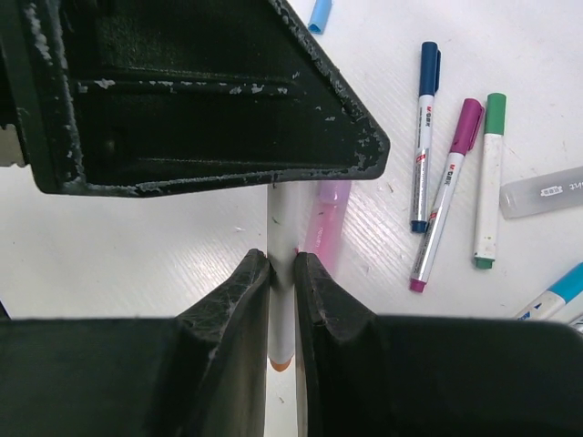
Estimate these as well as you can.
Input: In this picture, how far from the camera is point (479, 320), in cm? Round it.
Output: about 3 cm
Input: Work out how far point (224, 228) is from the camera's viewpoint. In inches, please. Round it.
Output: about 11 in
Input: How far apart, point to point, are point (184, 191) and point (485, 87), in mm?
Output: about 255 mm
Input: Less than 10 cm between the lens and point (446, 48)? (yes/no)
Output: no
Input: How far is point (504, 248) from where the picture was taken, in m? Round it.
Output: about 0.24 m
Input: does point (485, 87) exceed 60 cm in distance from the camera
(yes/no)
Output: no
